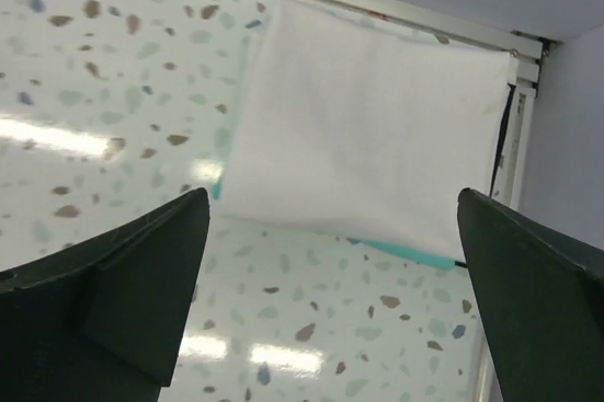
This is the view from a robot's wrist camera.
How much does the wrist need to advance for the fingertips to be even with the white cloth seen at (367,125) (cm)? Return JSON.
=> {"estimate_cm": 18.6}
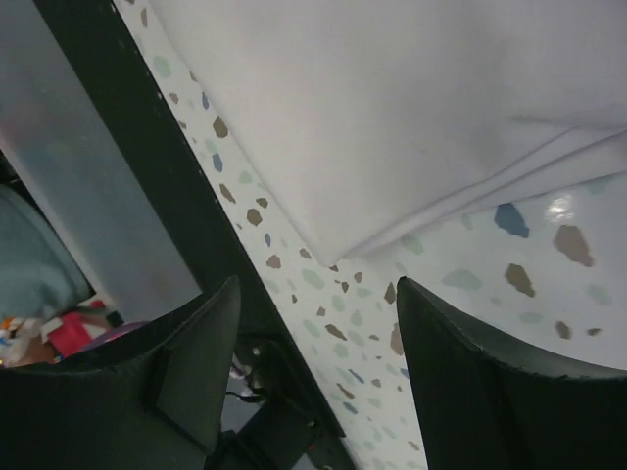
How much does the wrist need to advance for the fingertips to be even with the white cloth seen at (386,117) (cm)? Return JSON.
=> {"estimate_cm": 8.2}
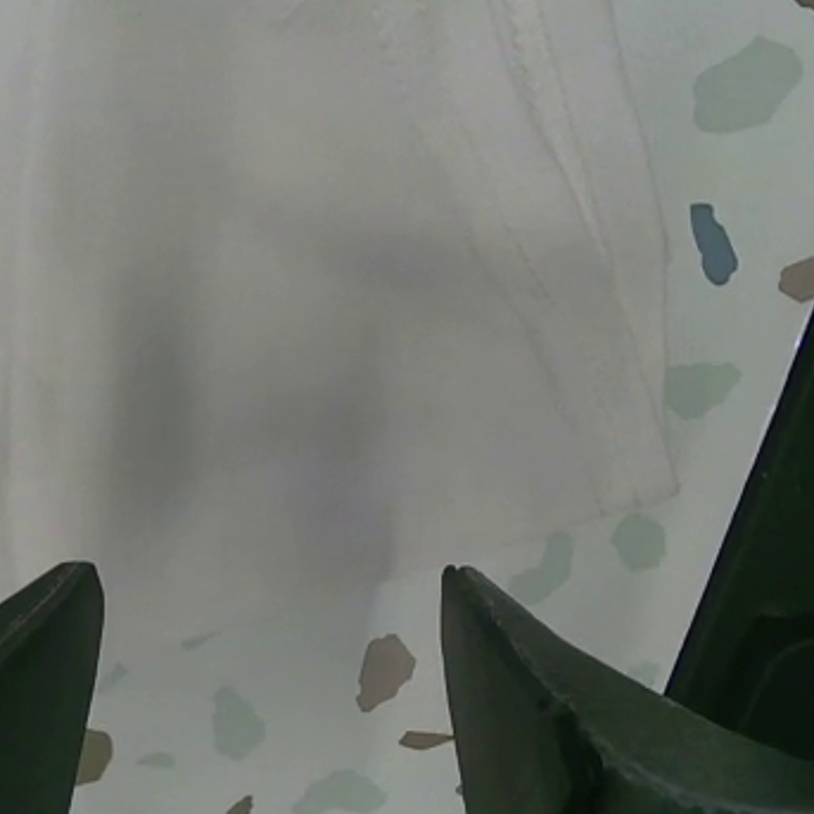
How much does the wrist need to advance for the fingertips to be even with the white cloth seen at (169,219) (cm)? Return JSON.
=> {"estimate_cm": 5.4}
